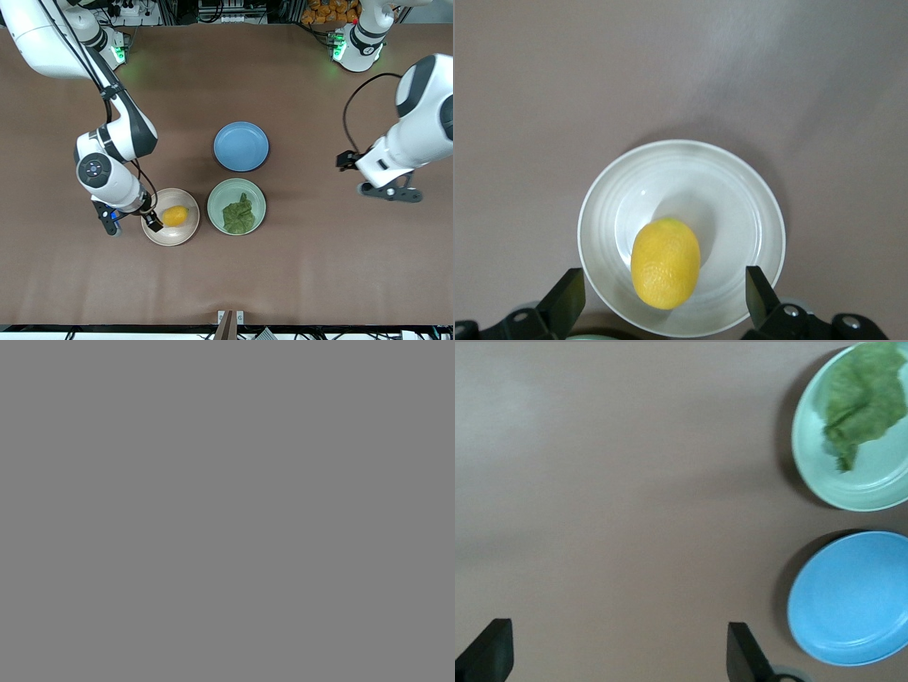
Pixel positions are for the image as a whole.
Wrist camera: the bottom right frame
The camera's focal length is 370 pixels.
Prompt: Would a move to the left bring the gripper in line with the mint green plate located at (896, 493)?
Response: No.

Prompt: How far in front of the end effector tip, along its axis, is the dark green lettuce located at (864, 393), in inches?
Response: 10.3 inches in the pointing direction.

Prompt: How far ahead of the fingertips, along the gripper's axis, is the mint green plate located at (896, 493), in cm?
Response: Looks like 28.6 centimetres.

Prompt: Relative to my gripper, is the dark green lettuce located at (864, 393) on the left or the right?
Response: Should be right.

